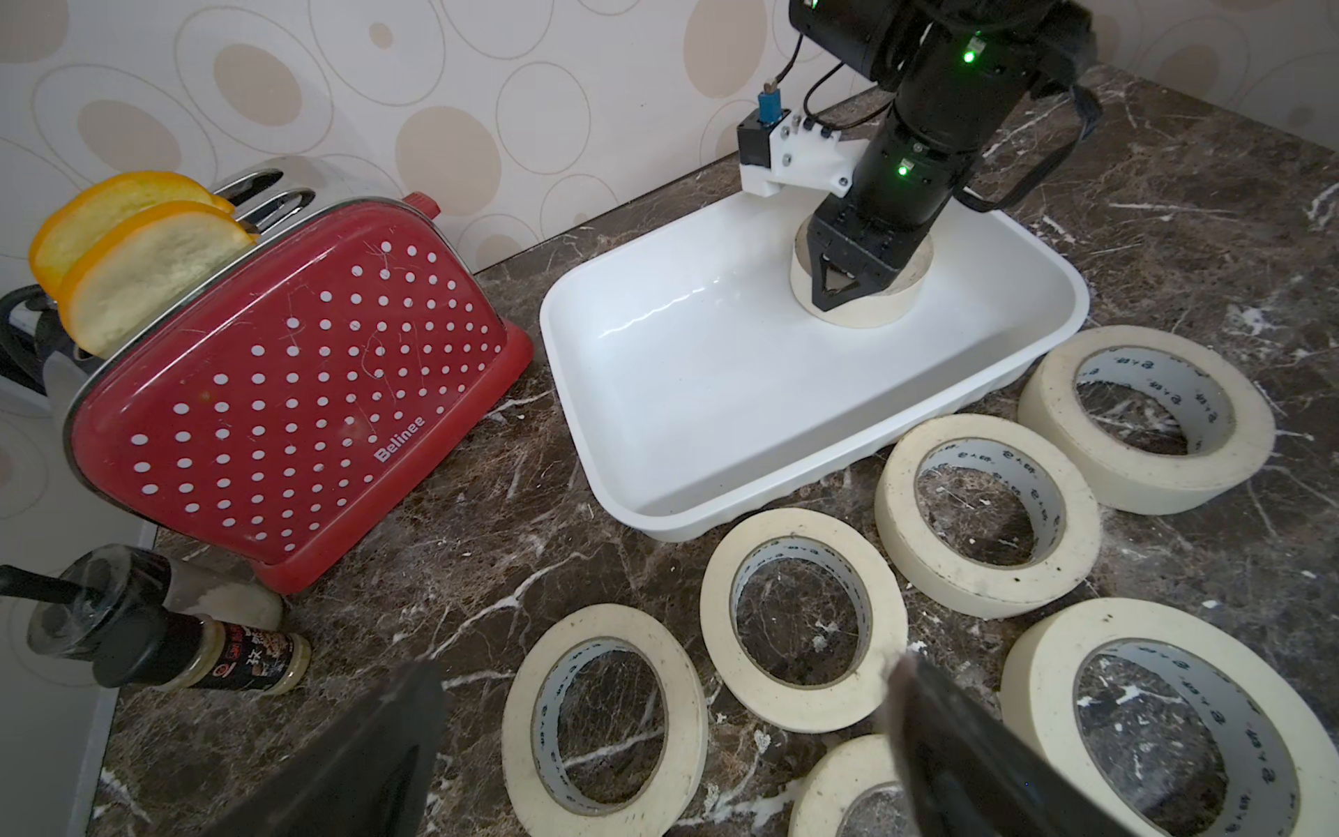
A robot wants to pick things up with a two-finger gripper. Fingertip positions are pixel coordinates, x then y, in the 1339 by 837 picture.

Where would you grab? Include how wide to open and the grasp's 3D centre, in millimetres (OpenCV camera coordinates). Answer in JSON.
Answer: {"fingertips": [[815, 625], [915, 723]], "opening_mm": 67, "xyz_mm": [116, 139, 275]}

